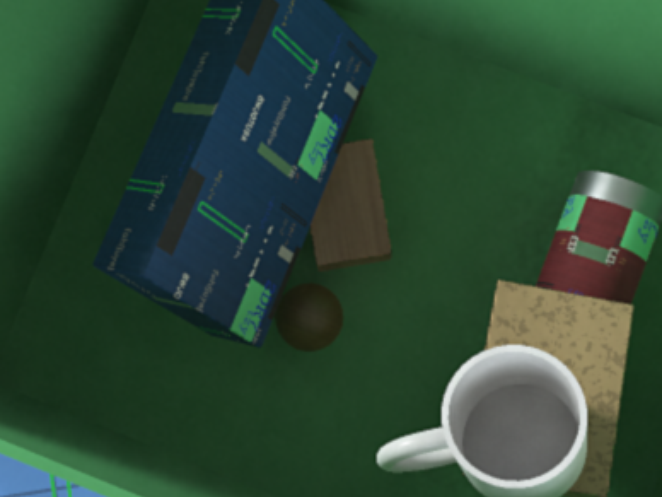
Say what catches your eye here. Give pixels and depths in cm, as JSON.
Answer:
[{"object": "block", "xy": [352, 212], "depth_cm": 71.0}, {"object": "box", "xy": [239, 152], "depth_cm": 63.6}, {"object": "mug", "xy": [505, 427], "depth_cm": 63.1}, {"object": "ball", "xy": [309, 316], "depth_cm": 69.7}]

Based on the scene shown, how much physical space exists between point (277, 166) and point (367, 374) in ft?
0.485

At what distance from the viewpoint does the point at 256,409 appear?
2.397 feet

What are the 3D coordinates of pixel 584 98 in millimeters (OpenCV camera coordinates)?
(154, -91, 748)

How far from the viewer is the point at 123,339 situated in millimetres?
738

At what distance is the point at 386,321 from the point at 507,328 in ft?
0.322

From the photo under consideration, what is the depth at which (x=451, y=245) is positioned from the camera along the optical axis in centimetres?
73.9

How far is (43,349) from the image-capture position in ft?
2.423

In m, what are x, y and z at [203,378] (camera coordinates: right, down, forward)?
(-0.076, 0.077, 0.734)

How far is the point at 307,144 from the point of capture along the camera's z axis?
67.6cm

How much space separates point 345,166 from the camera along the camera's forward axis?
71.4 cm

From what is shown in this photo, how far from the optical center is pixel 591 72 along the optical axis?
27.45 inches

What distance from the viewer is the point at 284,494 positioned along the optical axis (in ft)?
2.375
